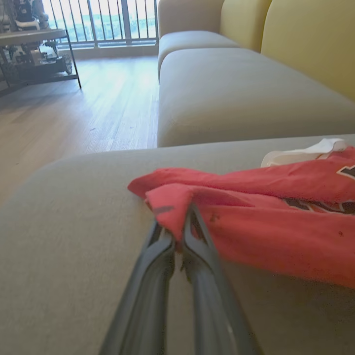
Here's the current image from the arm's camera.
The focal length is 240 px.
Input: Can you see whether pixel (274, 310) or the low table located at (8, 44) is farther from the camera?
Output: the low table located at (8, 44)
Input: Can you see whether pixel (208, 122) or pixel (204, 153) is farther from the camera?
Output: pixel (208, 122)
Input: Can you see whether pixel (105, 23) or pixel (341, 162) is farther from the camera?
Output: pixel (105, 23)
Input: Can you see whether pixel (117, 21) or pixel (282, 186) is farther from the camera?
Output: pixel (117, 21)
